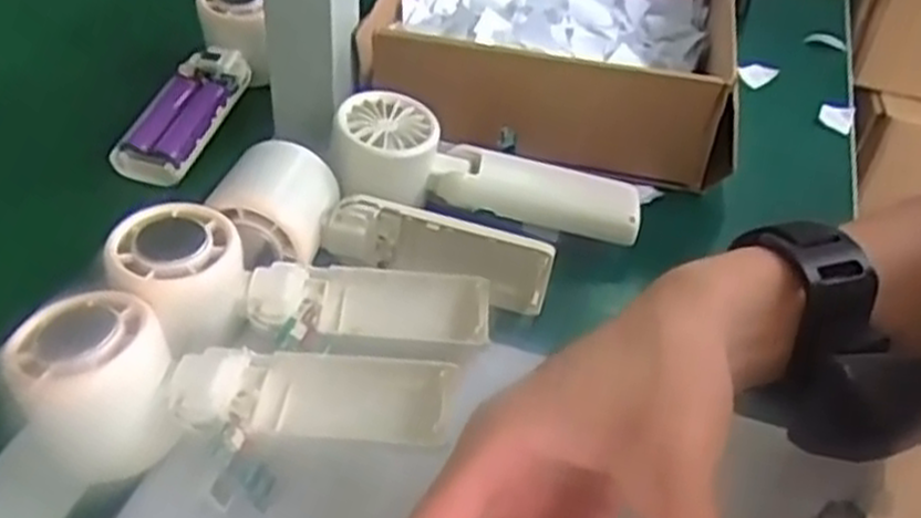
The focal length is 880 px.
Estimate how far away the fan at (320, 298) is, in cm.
39.2
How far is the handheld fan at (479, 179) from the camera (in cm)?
45.8
